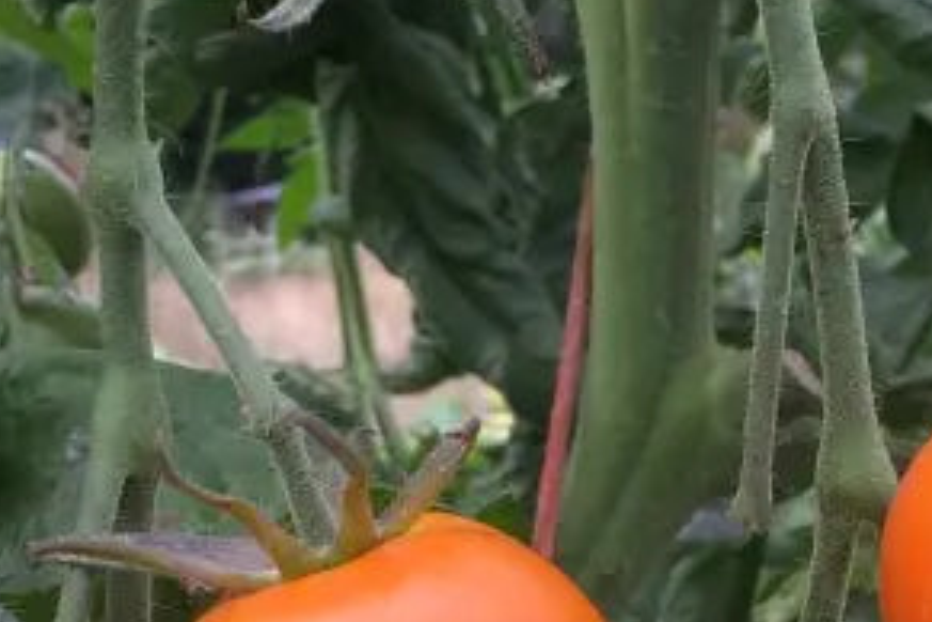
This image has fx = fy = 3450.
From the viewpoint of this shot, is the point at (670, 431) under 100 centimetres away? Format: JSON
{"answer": true}
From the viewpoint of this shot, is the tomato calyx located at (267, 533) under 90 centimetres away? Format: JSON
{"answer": true}
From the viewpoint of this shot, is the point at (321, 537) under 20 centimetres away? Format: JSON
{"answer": false}
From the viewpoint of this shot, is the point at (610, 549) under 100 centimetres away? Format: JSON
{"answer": true}
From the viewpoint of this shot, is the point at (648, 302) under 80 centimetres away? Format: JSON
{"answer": true}
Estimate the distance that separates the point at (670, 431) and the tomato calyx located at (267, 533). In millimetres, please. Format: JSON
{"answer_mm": 163}
